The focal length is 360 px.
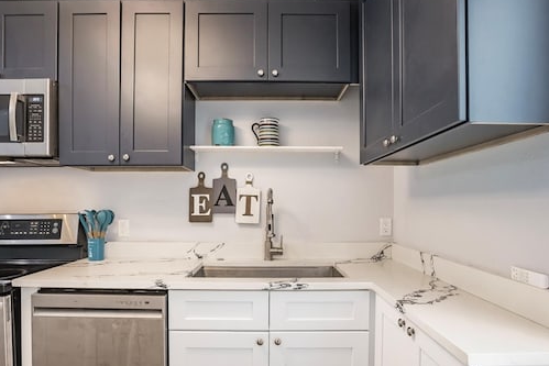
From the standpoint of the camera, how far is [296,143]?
87.7 inches

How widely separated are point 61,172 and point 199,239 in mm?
962

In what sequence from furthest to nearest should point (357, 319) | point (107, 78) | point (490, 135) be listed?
point (107, 78) > point (357, 319) > point (490, 135)

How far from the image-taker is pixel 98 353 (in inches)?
60.0

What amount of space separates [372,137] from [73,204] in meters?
1.82

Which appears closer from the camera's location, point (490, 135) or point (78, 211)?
point (490, 135)

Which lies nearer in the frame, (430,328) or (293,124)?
(430,328)

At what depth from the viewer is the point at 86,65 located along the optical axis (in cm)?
191

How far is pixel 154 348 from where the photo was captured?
1528 millimetres

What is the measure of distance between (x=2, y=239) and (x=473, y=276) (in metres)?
2.47

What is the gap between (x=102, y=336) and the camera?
60.1 inches

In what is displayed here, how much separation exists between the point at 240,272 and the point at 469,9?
164cm

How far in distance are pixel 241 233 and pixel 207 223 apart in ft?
0.73

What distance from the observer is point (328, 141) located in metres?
2.24

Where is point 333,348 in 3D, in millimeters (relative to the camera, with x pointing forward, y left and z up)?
(1589, -270, -757)

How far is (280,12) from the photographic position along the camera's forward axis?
1923 millimetres

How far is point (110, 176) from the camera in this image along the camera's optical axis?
2219 millimetres

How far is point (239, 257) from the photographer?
7.15 feet

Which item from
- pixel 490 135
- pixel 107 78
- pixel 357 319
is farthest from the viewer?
pixel 107 78

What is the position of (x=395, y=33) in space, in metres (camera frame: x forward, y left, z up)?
(1.40, -0.46, 0.57)

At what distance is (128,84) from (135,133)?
0.26 metres

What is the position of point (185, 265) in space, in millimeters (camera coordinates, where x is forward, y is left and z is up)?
(1966, 497, -462)

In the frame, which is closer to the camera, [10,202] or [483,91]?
[483,91]
